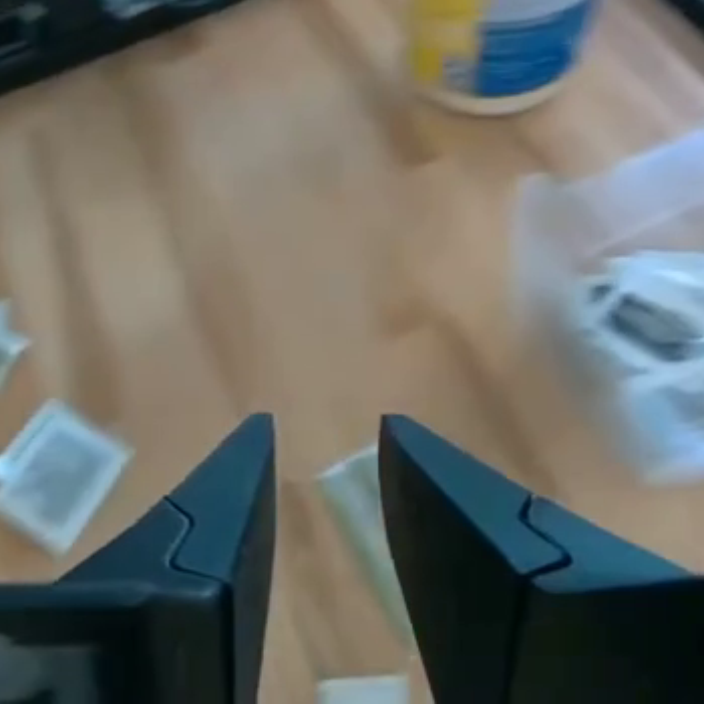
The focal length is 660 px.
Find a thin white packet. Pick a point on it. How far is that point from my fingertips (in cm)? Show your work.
Where the fingertips would meet: pixel (340, 449), depth ~ 10.9 cm
Thin white packet: pixel (65, 459), depth ~ 33.1 cm
Forward = object depth - fingertip depth = 33.1 - 10.9 = 22.2 cm
Right of the fingertips ~ -11.8 cm
Down from the fingertips ~ 4.3 cm
Total distance = sqrt(forward**2 + right**2 + down**2) = sqrt(22.2**2 + (-11.8)**2 + 4.3**2) = 25.5 cm
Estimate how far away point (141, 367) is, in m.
0.352
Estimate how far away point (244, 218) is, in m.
0.388
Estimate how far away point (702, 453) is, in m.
0.281
